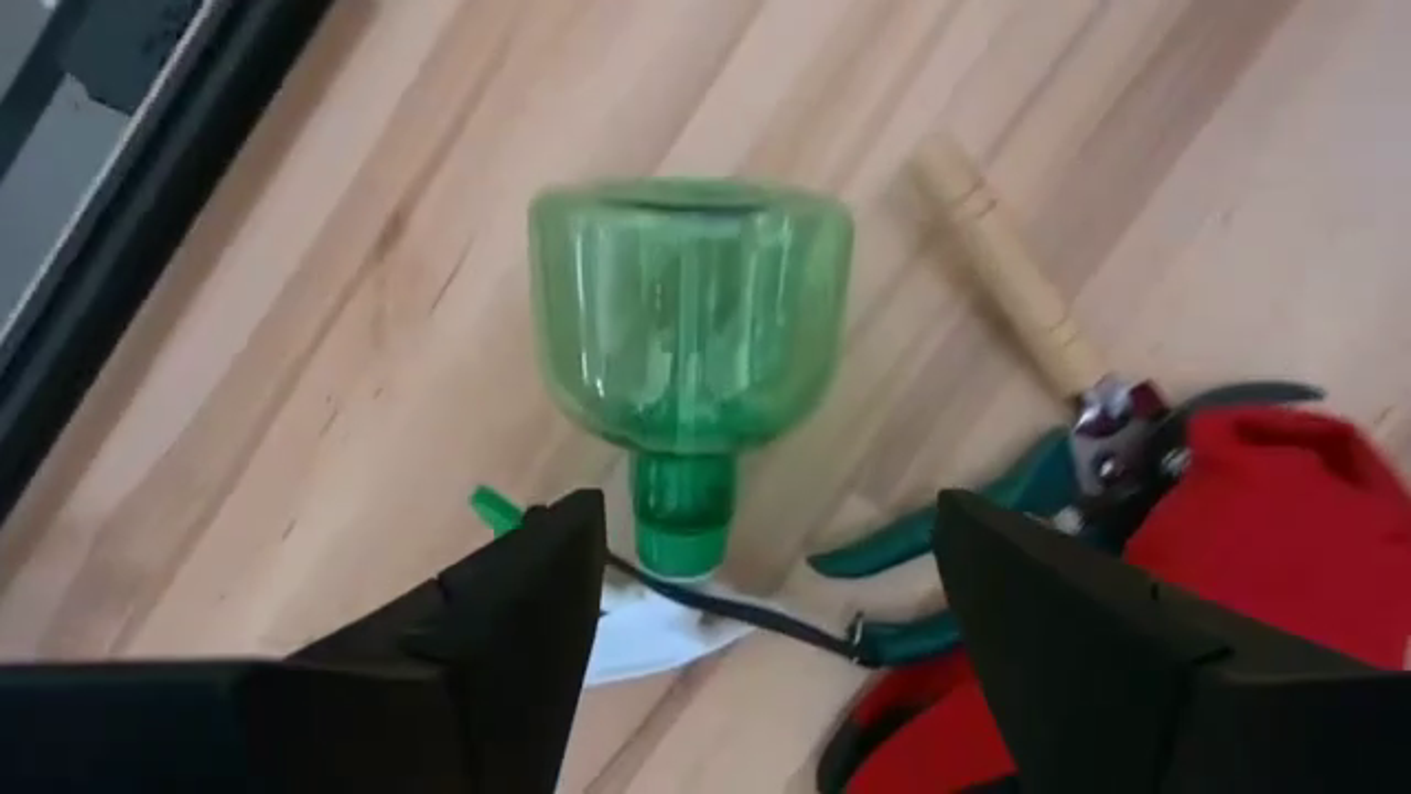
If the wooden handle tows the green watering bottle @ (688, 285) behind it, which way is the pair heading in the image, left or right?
right
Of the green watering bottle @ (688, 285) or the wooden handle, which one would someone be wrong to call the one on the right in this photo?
the green watering bottle
